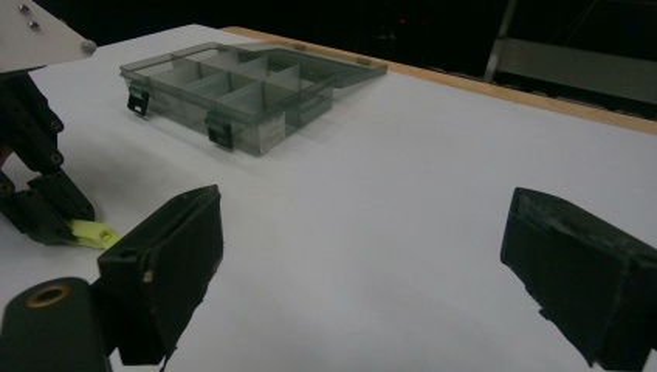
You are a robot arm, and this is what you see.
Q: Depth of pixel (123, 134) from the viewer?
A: 0.325 m.
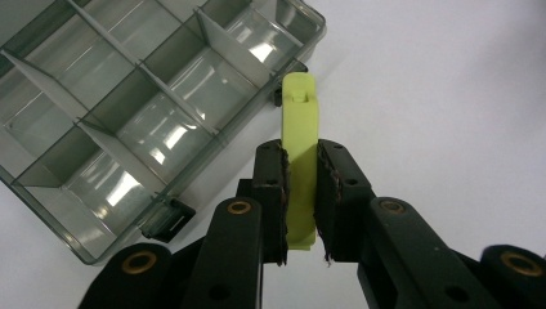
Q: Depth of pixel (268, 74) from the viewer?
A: 0.167 m.
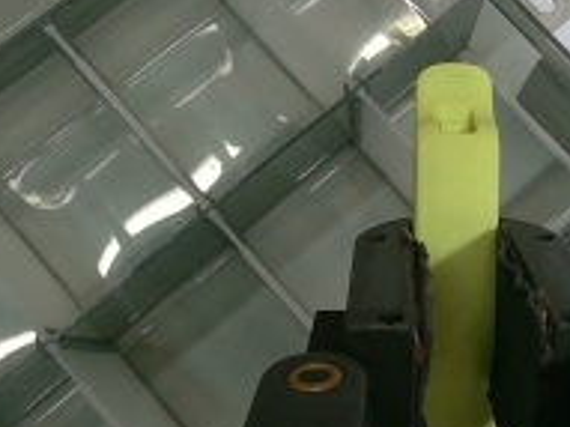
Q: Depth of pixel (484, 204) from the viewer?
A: 0.084 m.
